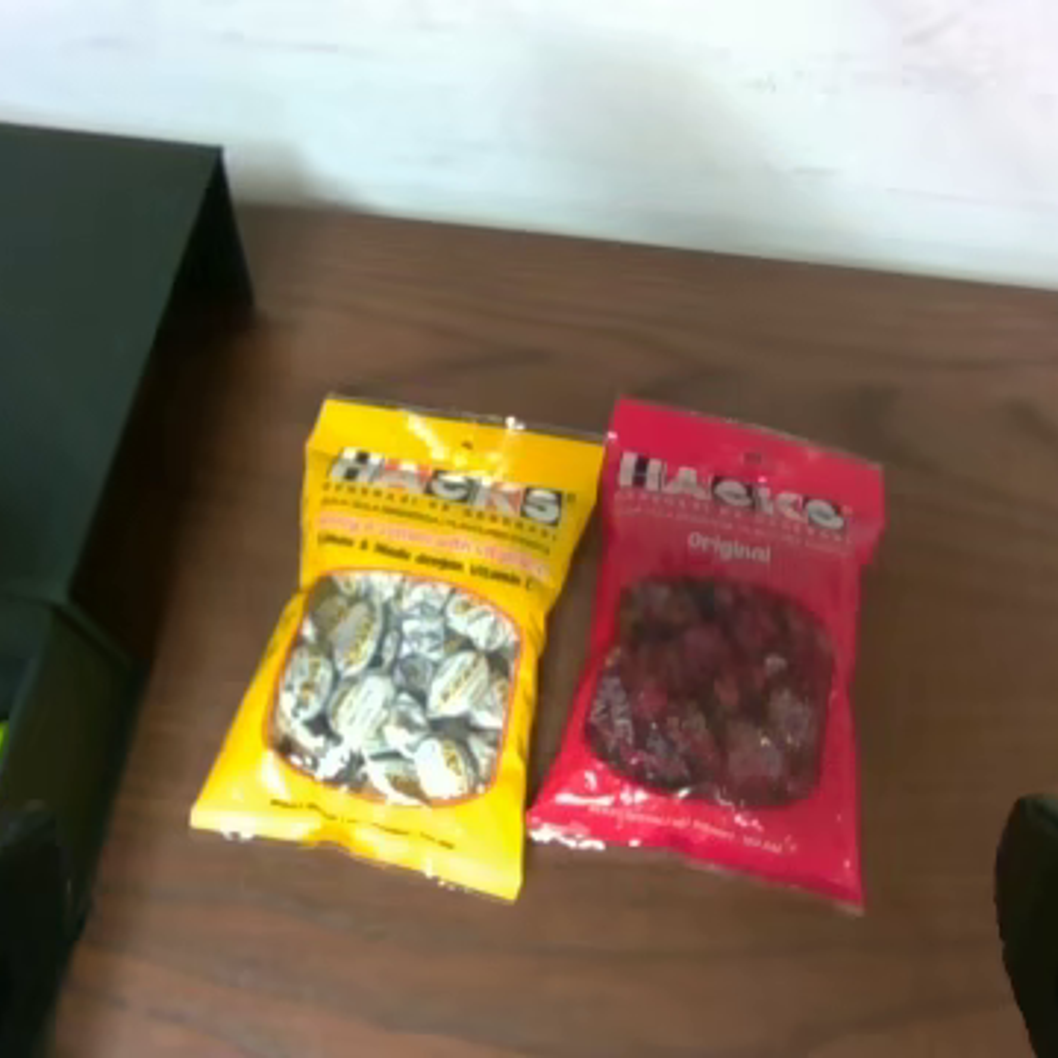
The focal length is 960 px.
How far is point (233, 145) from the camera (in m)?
0.450
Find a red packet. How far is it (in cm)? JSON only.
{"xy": [706, 753], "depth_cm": 32.2}
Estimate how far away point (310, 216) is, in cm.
44.4
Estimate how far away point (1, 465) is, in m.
0.296
